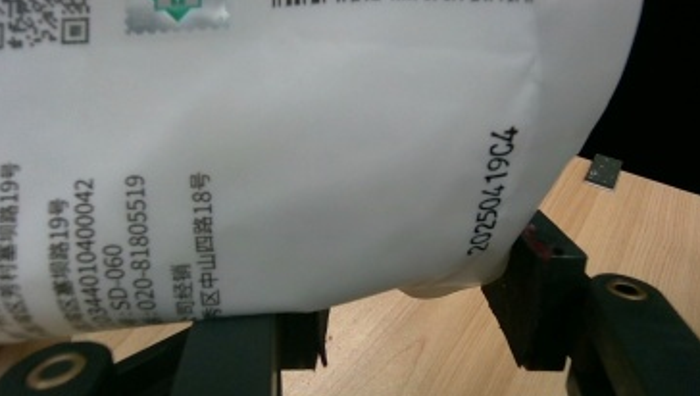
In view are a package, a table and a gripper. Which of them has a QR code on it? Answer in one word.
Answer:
Package
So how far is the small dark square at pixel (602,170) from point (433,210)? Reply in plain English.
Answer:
The distance of the small dark square at pixel (602,170) from point (433,210) is about 31.5 centimeters.
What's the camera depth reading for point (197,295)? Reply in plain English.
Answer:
The camera's distance to point (197,295) comes out to 6.2 centimeters.
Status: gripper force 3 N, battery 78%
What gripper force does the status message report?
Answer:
3 N
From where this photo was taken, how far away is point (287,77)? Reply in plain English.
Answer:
Seen from the camera, point (287,77) lies at a depth of 5.4 centimeters.
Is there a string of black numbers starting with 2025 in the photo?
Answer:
Yes, there is.
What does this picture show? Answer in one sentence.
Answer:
A white package printed with Chinese text is close to the camera, with black gripper jaws below it and a light wooden surface behind.
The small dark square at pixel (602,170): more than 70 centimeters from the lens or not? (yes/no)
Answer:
No
